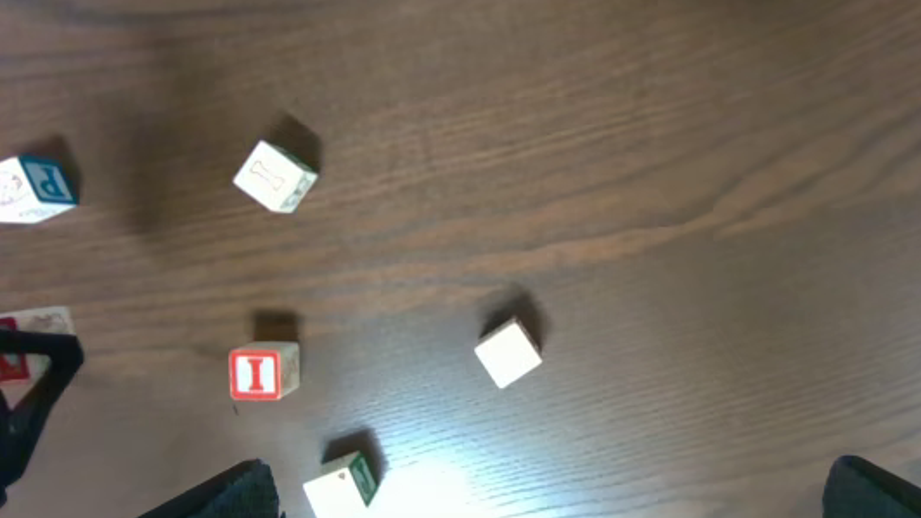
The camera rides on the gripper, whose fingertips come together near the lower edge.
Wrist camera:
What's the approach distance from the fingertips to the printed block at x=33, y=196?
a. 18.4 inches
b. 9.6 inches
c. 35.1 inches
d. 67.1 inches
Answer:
b.
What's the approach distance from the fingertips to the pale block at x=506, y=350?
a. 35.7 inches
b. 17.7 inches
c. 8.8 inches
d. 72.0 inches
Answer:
c.
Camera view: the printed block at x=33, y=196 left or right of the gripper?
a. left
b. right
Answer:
a.
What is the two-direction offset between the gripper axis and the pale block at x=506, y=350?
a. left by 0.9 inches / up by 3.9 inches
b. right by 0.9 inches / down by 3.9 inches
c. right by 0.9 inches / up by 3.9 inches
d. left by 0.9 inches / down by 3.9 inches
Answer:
d.
